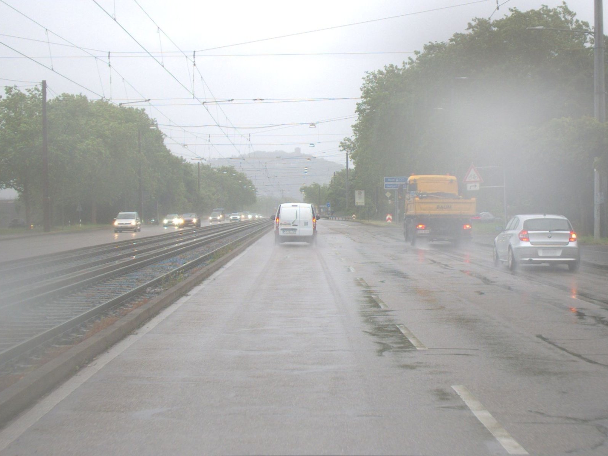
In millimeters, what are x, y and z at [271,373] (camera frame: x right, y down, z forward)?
(-303, 1360, 12289)

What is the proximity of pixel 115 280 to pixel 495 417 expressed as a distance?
21210 millimetres

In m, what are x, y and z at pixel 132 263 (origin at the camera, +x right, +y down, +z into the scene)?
(-4.99, 1.04, 37.97)

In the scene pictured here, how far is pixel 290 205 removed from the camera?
52524 mm

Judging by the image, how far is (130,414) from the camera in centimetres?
973

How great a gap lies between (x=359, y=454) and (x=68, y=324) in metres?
12.1

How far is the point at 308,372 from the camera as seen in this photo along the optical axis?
1231 cm

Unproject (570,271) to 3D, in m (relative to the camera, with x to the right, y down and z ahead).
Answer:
(6.45, 1.04, 31.45)

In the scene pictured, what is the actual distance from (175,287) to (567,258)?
11646 millimetres

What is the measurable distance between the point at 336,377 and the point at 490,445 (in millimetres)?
3378

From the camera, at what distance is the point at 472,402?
34.1 feet

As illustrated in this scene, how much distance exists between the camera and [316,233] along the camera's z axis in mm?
52530

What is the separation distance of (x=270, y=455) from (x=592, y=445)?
210 centimetres

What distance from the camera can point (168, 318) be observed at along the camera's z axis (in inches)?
716

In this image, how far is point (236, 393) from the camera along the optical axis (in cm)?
1087

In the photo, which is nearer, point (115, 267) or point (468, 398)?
point (468, 398)

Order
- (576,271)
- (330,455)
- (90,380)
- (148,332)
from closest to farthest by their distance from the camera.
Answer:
(330,455) < (90,380) < (148,332) < (576,271)

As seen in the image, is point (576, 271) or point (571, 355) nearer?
point (571, 355)

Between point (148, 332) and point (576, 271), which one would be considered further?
point (576, 271)

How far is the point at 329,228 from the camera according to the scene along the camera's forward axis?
5288 cm

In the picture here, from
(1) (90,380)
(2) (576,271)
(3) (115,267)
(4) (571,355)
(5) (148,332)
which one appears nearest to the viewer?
(1) (90,380)

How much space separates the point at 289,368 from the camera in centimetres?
1259

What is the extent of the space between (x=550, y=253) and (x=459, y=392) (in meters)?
20.9
